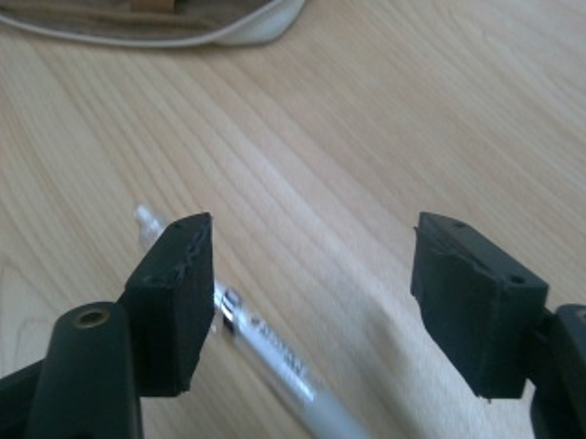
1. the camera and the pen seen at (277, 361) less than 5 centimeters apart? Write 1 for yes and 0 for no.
0
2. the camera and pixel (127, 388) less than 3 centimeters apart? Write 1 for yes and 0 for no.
0
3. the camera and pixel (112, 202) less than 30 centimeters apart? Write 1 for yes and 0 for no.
1
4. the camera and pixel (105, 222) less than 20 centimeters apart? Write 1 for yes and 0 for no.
1
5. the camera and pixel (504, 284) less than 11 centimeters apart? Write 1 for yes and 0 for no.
1
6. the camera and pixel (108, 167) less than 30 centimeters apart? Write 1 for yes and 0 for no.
1
